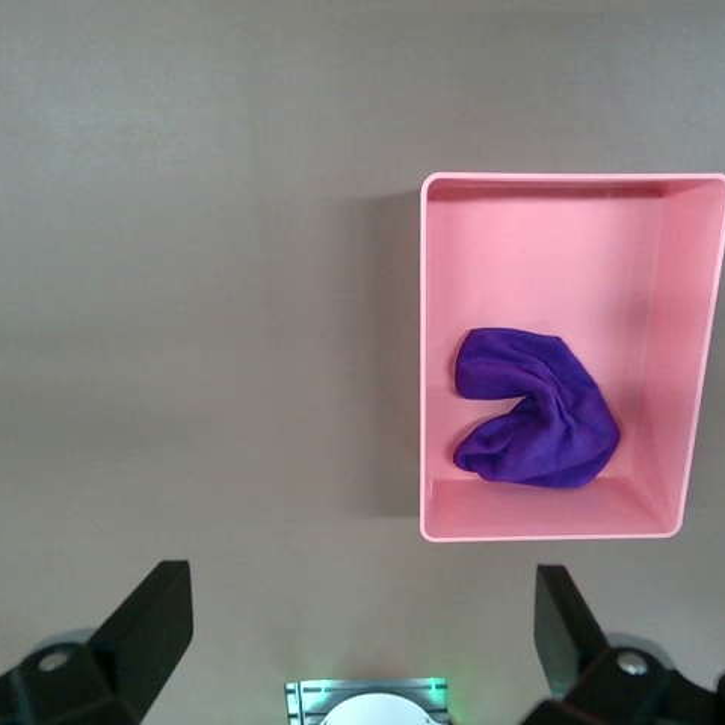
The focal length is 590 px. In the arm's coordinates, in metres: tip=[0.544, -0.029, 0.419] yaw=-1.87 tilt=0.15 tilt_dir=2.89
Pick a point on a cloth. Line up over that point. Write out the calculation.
Cloth: pixel (558, 438)
Where the gripper would land: (389, 311)
Error right in the picture ~ 0.157 m
Error up in the picture ~ -0.114 m
Picture right, in the arm's axes = (cos(yaw), sin(yaw)) = (cos(-1.87), sin(-1.87)) = (-0.295, -0.956)
Picture up, in the arm's axes = (-sin(yaw), cos(yaw)) = (0.956, -0.295)
Move = error right * picture right + error up * picture up = 0.157 * (-0.295, -0.956) + (-0.114) * (0.956, -0.295) = (-0.155, -0.116) m
Goal = tip + move = (0.544, -0.029) + (-0.155, -0.116) = (0.389, -0.145) m
Distance to move = sqrt((-0.155)**2 + (-0.116)**2) = 0.194 m
Lined up to begin with (within 0.02 m)? 0.194 >= 0.02, so no
